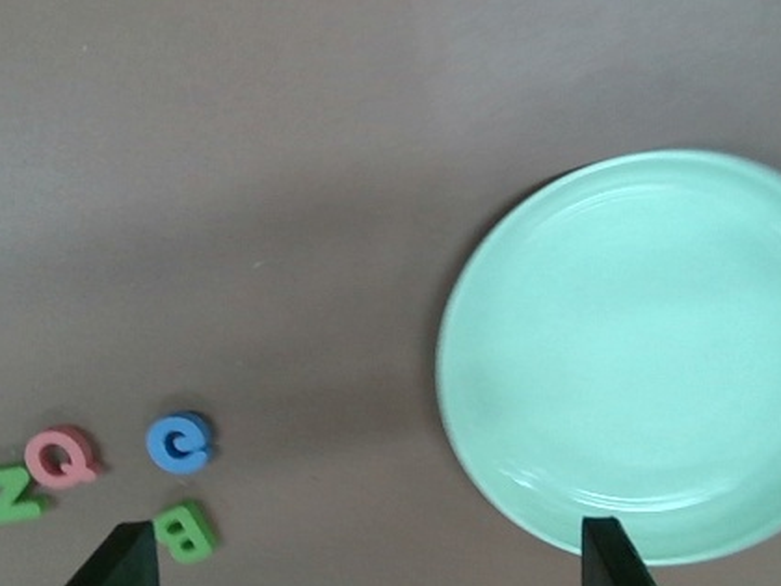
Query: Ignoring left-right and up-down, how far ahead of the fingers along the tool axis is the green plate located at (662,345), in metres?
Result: 0.182 metres.
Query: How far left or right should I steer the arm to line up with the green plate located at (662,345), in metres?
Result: Right 0.131 metres.
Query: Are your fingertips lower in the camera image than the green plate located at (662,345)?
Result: Yes.
